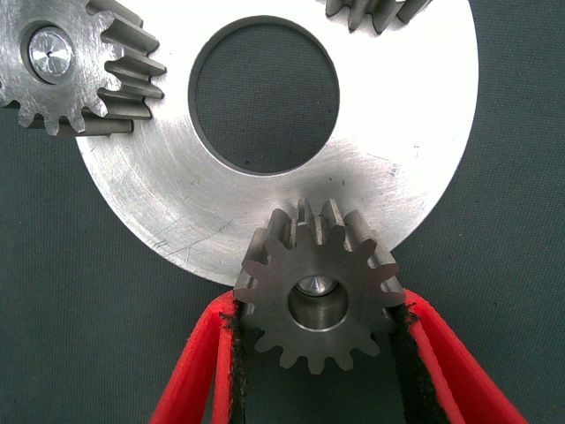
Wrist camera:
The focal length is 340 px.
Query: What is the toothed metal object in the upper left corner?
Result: It is a metal gear with a pin through its center.
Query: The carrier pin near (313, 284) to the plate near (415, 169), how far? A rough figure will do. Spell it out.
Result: six centimetres
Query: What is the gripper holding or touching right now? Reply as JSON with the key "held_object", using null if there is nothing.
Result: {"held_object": "metal gear"}
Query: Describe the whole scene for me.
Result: A gripper with red and black fingers holds a metal gear over the edge of a round silver plate with a large hole in its middle. Another gear sits on the plate at the upper left, and part of a third shows at the top edge. The plate lies on a dark surface.
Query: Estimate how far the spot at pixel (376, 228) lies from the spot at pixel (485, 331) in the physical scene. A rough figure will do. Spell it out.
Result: six centimetres
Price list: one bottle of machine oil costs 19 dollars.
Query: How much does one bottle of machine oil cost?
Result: One bottle of machine oil costs 19 dollars.
